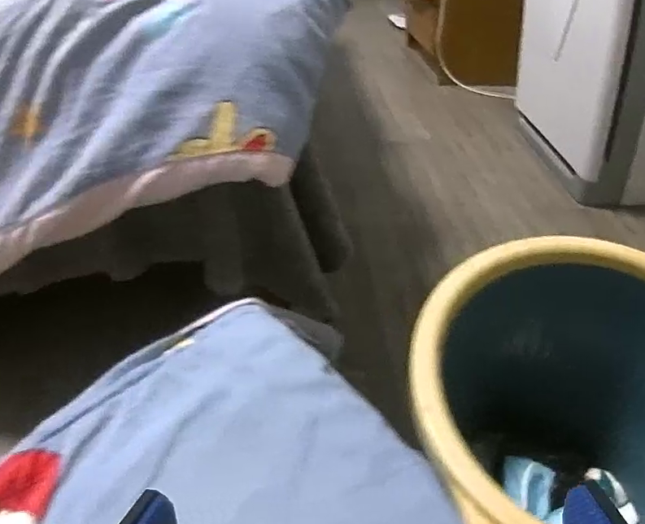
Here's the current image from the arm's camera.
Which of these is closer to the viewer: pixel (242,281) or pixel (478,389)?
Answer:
For pixel (242,281) versus pixel (478,389), closer to the camera is pixel (478,389).
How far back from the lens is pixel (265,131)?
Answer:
The distance between the lens and pixel (265,131) is 34.3 cm.
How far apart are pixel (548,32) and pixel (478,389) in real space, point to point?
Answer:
The vector from pixel (548,32) to pixel (478,389) has a length of 81.6 cm.
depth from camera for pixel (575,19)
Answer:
Pixel (575,19) is at a depth of 75.4 cm.
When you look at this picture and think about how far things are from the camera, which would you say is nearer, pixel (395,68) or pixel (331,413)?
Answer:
Between pixel (395,68) and pixel (331,413), the one more in the foreground is pixel (331,413).
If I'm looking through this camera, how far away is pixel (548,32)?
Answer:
Measured from the camera, pixel (548,32) is 86.7 cm away.
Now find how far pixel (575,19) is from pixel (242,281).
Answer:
The segment joining pixel (242,281) and pixel (575,19) has a length of 74.2 cm.
